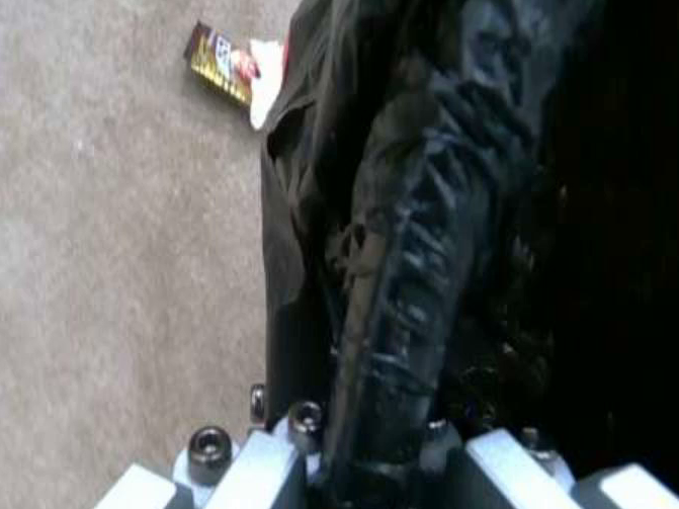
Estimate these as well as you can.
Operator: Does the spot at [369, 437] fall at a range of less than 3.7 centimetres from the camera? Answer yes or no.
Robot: No
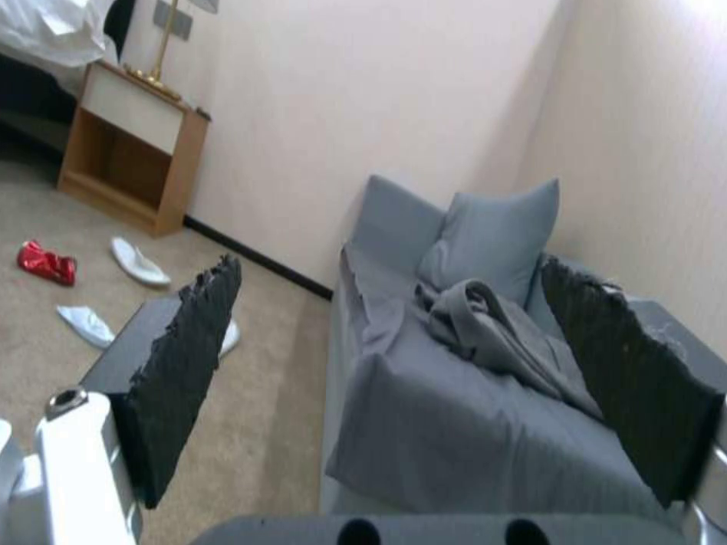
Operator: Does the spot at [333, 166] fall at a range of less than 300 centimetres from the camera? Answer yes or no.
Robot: Yes
